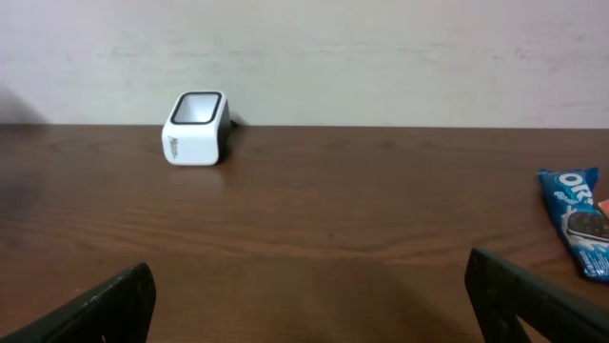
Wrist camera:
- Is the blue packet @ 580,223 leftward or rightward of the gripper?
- Right, as far as I can tell.
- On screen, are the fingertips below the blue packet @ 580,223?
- Yes.
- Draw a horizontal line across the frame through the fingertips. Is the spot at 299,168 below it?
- No.
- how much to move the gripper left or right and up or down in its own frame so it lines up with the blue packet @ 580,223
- Move the gripper 0.286 meters to the right and 0.109 meters down.
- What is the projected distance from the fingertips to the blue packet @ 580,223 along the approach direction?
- Approx. 0.194 meters.
